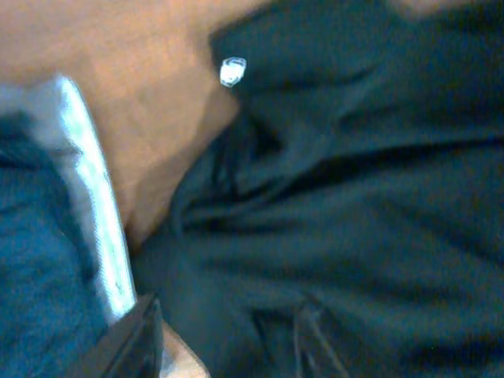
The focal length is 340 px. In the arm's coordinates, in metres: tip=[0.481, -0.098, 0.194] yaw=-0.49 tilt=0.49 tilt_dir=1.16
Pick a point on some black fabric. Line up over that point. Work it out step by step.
Black fabric: pixel (369, 201)
Going straight down, the gripper lands at: (238, 236)
Offset right in the picture ~ 0.111 m
Offset up in the picture ~ 0.031 m
Picture right, in the arm's axes = (cos(yaw), sin(yaw)) = (cos(-0.49), sin(-0.49)) = (0.882, -0.471)
Picture up, in the arm's axes = (-sin(yaw), cos(yaw)) = (0.471, 0.882)
Move = offset right * picture right + offset up * picture up = 0.111 * (0.882, -0.471) + 0.031 * (0.471, 0.882) = (0.113, -0.025) m
Goal = tip + move = (0.481, -0.098) + (0.113, -0.025) = (0.594, -0.123) m
Length of the move = sqrt(0.113**2 + (-0.025)**2) = 0.116 m
Lined up already (within 0.02 m)? 0.116 >= 0.02, so no
